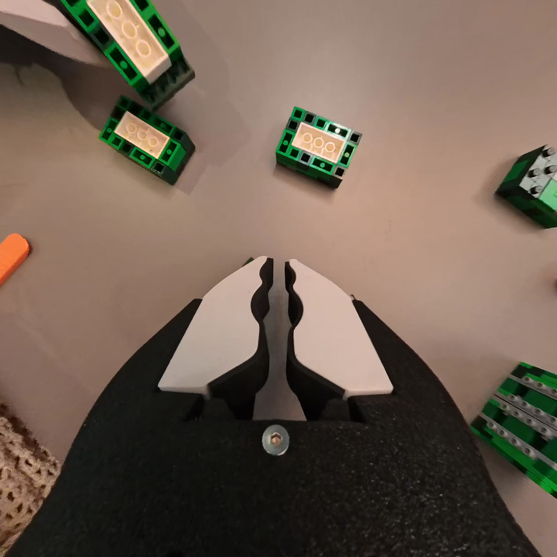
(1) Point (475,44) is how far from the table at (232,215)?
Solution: ~21.4 centimeters
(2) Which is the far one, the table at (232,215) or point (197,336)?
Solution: Looks like the table at (232,215).
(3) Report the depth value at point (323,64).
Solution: It's roughly 16.8 centimeters from the lens.
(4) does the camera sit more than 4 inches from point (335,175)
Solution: Yes.
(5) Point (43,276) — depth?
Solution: Point (43,276) sits about 17.1 centimeters away.
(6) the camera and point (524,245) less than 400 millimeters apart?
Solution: Yes.
